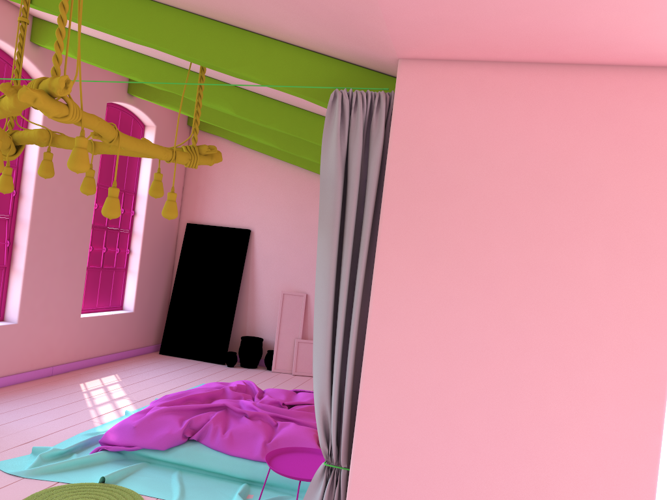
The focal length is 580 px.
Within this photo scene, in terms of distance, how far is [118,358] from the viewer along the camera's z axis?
8.59 metres

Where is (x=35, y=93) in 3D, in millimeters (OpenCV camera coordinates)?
(-1267, -695, 2456)

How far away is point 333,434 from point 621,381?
143 cm

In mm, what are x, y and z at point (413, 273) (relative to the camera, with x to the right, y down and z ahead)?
(404, 87, 2924)

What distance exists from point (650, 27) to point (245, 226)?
782 cm

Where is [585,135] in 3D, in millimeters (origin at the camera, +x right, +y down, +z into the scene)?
(1200, -577, 2754)

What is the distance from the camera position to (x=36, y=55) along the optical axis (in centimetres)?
645

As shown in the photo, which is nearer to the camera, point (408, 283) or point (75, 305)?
point (408, 283)

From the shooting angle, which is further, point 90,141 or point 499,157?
point 90,141

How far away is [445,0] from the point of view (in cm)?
229

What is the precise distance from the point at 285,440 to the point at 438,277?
2.52m

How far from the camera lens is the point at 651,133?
8.81 feet

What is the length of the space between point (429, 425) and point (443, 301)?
620mm

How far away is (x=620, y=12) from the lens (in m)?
2.22

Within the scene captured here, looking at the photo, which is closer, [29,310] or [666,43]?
[666,43]

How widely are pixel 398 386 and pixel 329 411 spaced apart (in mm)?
433

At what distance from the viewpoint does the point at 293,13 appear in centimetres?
292

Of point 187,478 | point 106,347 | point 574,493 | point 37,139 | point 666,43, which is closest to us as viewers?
point 666,43

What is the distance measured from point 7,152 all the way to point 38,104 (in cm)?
161

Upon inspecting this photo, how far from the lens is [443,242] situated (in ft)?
9.50

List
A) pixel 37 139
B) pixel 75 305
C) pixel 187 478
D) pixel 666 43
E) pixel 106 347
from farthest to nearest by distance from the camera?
pixel 106 347
pixel 75 305
pixel 187 478
pixel 37 139
pixel 666 43

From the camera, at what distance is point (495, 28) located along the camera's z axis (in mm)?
2487

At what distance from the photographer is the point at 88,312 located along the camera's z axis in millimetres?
8155
